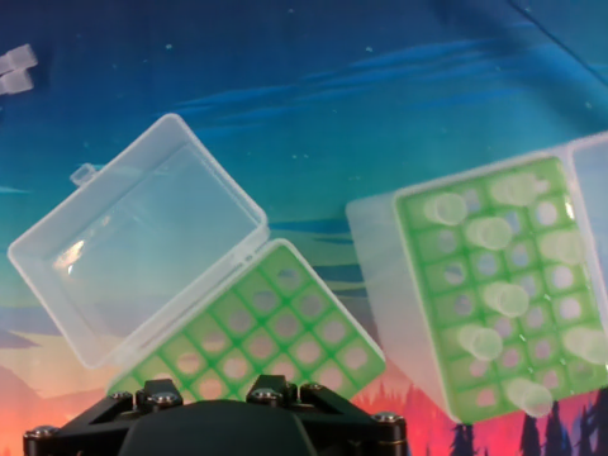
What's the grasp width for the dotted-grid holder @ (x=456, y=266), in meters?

0.084 m

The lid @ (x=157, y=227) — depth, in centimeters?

42.4 cm

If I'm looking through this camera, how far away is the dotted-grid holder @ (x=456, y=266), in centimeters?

29.3 cm

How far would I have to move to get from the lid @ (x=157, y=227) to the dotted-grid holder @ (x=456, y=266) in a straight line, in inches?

8.4 in

